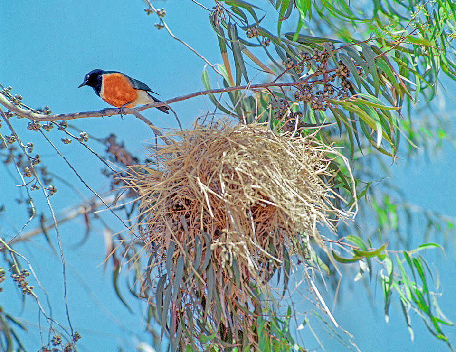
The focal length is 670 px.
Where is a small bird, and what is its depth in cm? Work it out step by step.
Position in the image: (119, 89)
Endpoints: (84, 76), (168, 107)
Size in pixels = sqrt((168 - 84)^2 + (107 - 76)^2) = 90 px
Actual size: about 16.5 cm
Depth = focal length * actual size / size in pixels = 670 * 16.5 / 90 = 122.8 cm
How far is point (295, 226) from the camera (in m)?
0.871
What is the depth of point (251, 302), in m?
0.951
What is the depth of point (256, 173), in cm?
87.5
